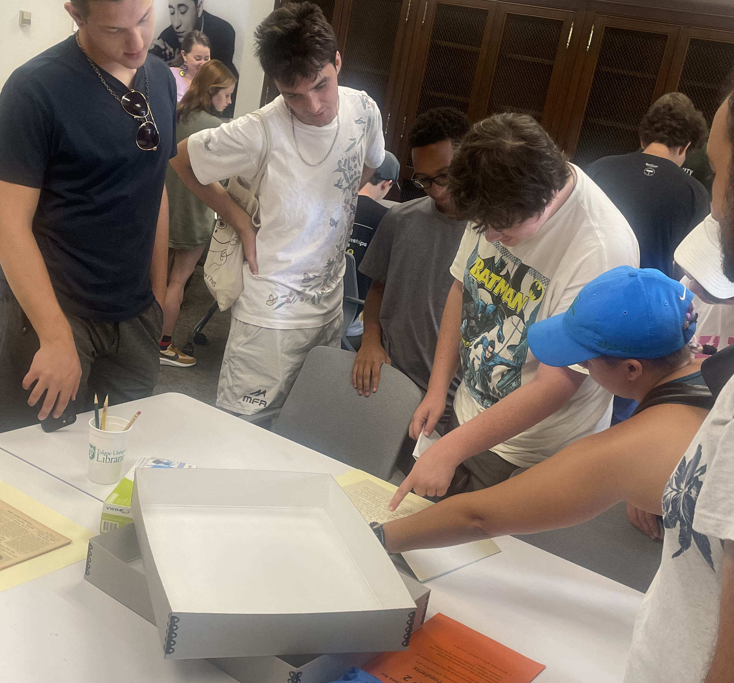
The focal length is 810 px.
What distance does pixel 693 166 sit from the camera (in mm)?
4083

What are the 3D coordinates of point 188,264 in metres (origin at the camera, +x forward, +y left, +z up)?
(4.23, 0.93, 0.40)

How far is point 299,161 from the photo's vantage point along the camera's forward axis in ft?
7.00

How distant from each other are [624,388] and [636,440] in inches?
6.3

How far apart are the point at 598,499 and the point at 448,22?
5.28m

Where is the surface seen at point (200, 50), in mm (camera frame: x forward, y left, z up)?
(5171, 1057, 1844)

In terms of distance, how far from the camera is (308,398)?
218 cm

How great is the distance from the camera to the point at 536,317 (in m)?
1.67

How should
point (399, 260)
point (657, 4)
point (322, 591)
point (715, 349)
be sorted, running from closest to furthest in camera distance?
point (322, 591)
point (715, 349)
point (399, 260)
point (657, 4)

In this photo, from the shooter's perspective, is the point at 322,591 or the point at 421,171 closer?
the point at 322,591

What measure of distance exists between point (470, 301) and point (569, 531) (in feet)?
1.86

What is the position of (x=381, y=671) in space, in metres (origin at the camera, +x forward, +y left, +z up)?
(1.10, -0.02, -0.46)

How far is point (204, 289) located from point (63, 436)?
409 cm

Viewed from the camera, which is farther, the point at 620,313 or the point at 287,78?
the point at 287,78

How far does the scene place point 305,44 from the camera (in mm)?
1976

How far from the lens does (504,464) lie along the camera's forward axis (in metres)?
1.83

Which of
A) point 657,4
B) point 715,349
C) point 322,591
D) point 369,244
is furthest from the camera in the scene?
point 657,4

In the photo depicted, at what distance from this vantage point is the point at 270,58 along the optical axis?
2.03 m

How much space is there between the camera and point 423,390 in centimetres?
235

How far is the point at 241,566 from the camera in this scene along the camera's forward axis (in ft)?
3.74

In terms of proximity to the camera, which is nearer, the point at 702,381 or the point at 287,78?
the point at 702,381

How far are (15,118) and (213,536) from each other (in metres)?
0.96

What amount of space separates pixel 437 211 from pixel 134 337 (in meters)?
0.93
